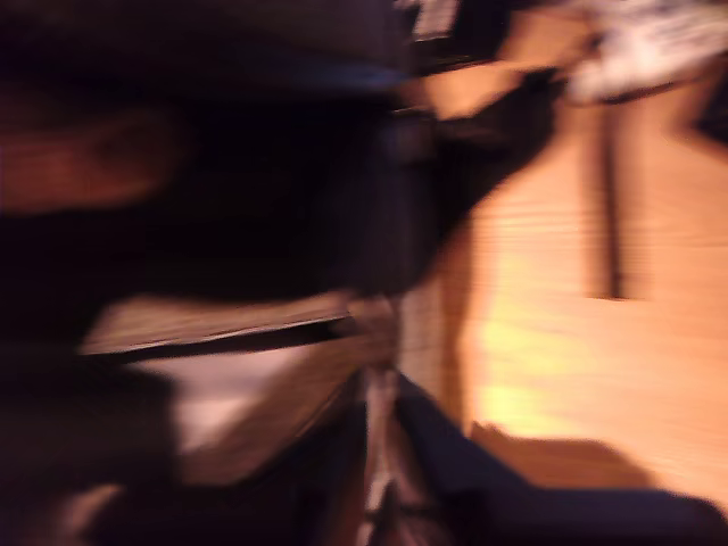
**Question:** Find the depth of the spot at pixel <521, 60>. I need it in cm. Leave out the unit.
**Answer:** 47

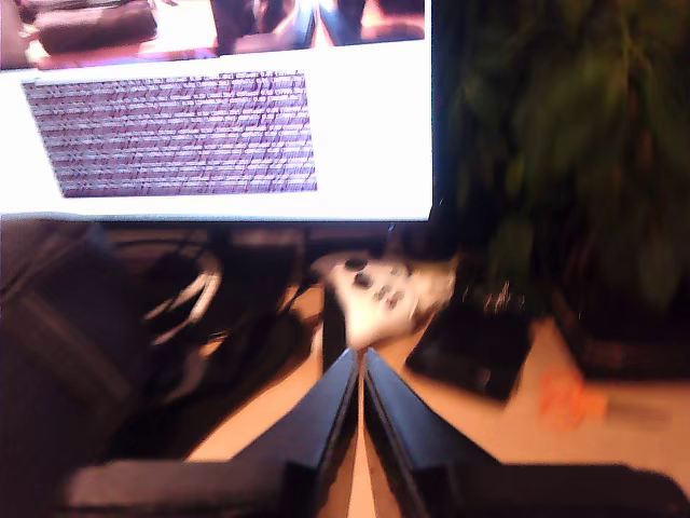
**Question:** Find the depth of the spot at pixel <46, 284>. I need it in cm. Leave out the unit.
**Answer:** 35

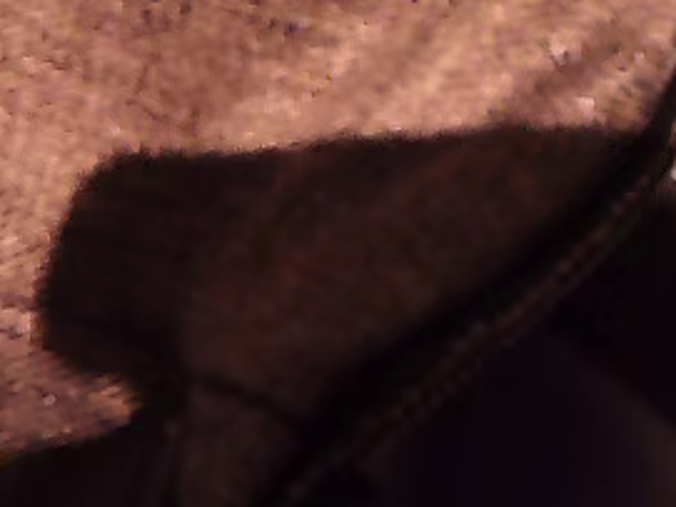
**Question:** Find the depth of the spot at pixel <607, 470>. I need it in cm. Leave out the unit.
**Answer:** 19

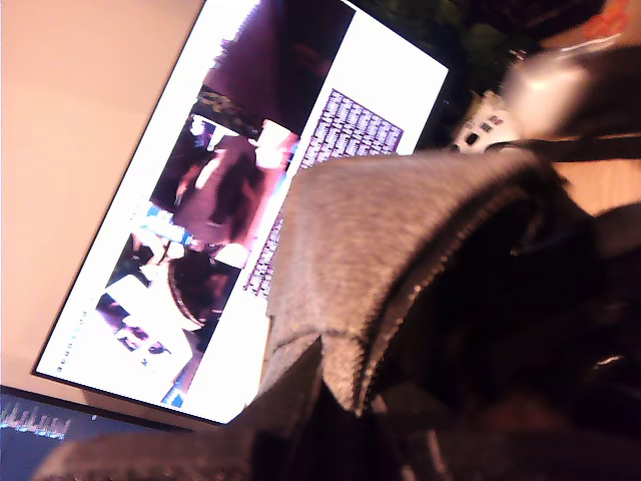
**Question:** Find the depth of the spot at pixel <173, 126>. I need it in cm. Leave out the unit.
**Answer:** 50

